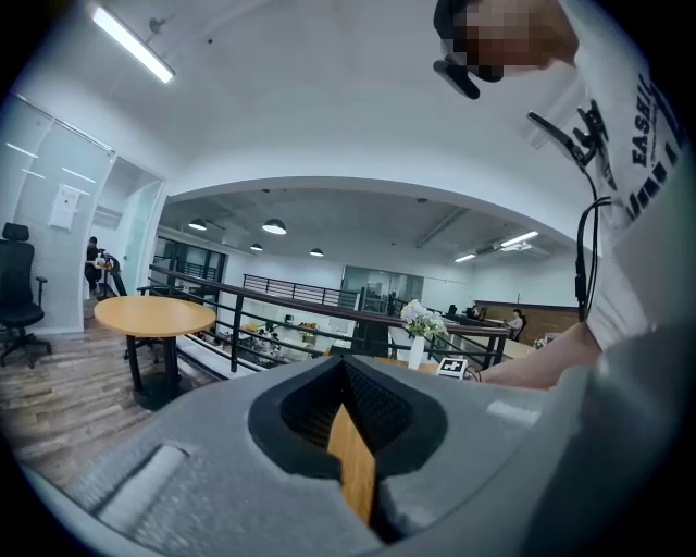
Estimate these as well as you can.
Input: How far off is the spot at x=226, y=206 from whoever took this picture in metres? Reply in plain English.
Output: Roughly 5.02 m from the viewpoint.
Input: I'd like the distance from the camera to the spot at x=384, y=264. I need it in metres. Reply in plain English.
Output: 6.49 m from the camera.
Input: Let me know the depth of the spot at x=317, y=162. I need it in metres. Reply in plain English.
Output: 1.43 m from the camera.
